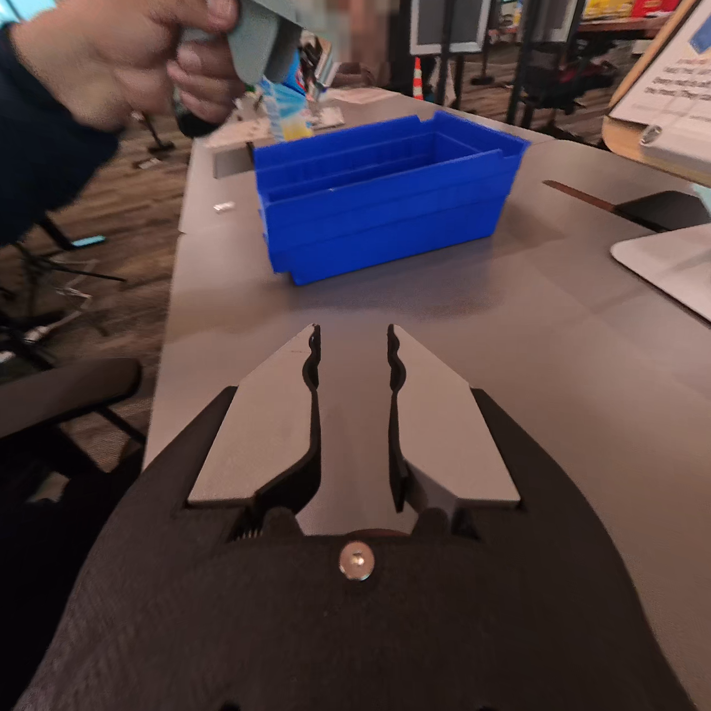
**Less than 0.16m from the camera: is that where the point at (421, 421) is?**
Yes

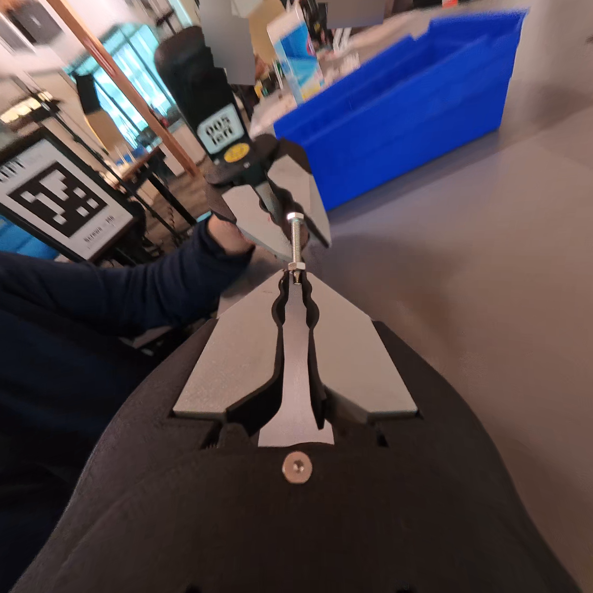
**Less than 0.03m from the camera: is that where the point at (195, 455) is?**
No

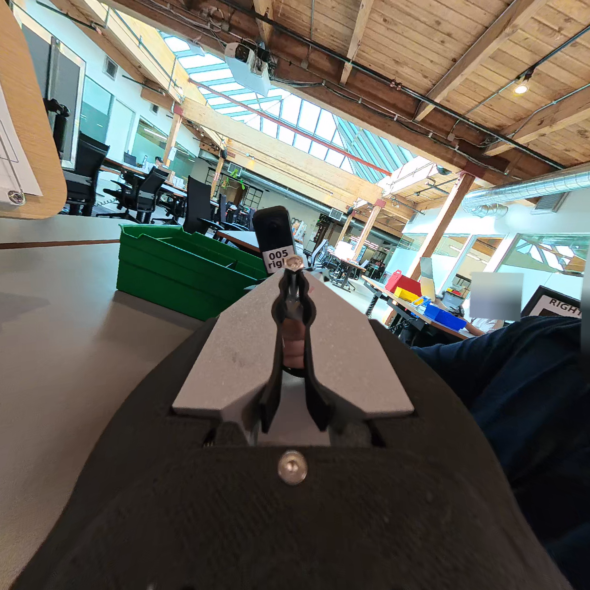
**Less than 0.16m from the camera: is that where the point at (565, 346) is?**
No

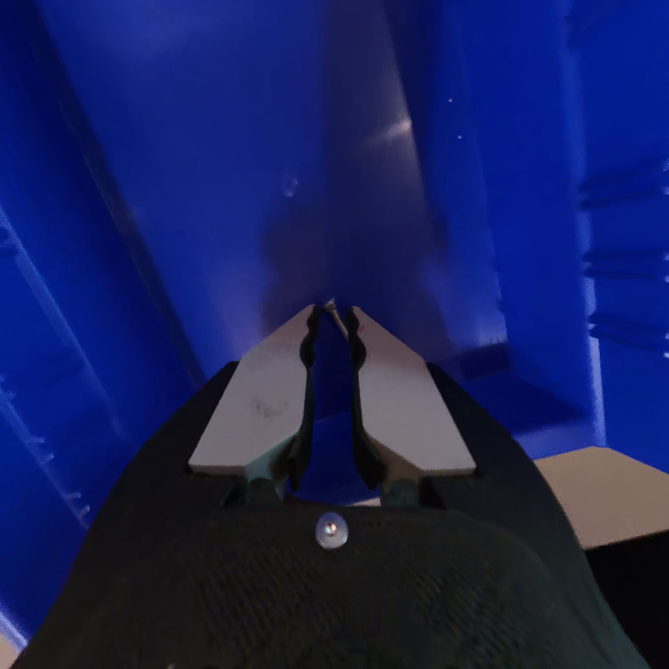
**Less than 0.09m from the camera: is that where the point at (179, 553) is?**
Yes

